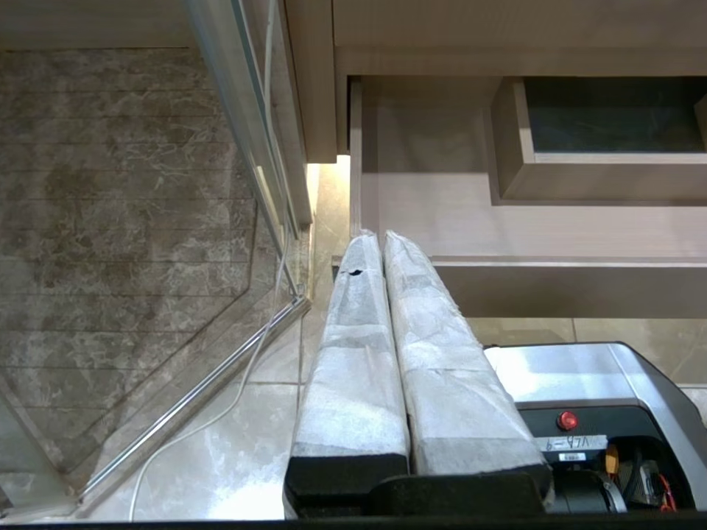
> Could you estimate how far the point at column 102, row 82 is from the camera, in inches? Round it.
43 in
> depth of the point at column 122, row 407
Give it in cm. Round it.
82 cm
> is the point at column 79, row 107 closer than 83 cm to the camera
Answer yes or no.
No
